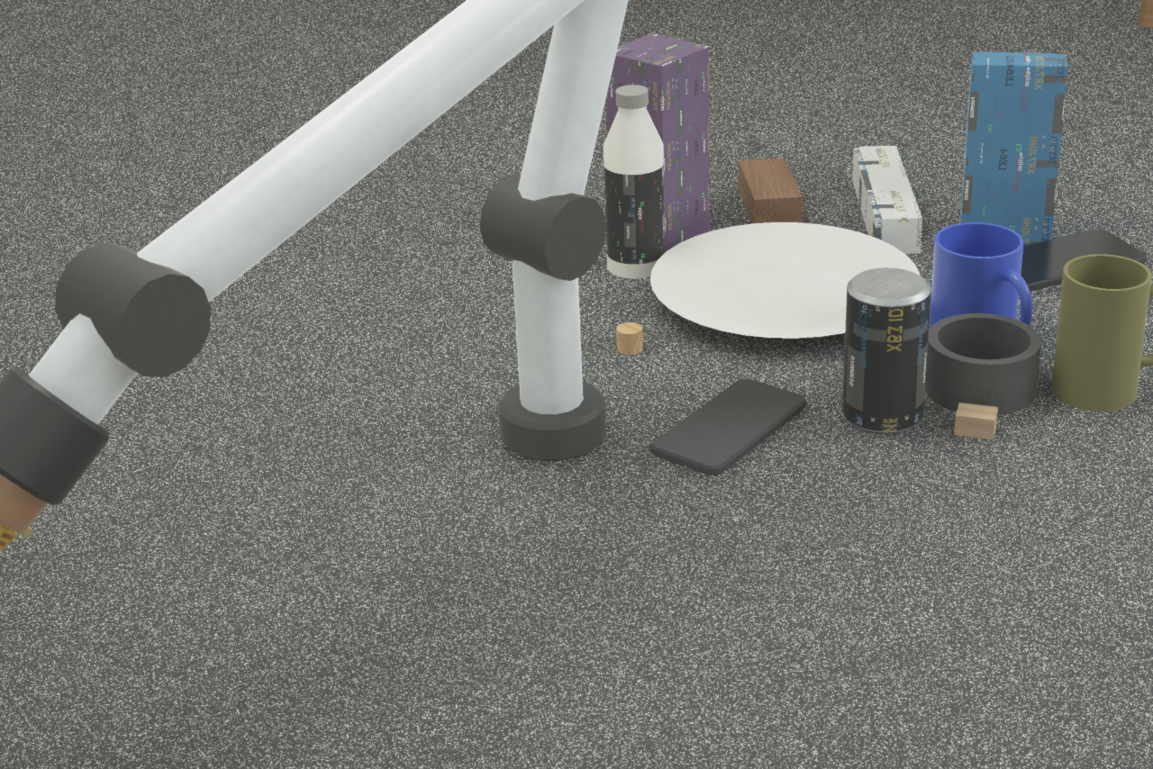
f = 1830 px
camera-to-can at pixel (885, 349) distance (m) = 1.45
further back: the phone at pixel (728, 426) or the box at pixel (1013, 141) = box
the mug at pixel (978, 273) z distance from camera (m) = 1.56
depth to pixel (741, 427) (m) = 1.49
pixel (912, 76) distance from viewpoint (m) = 2.24
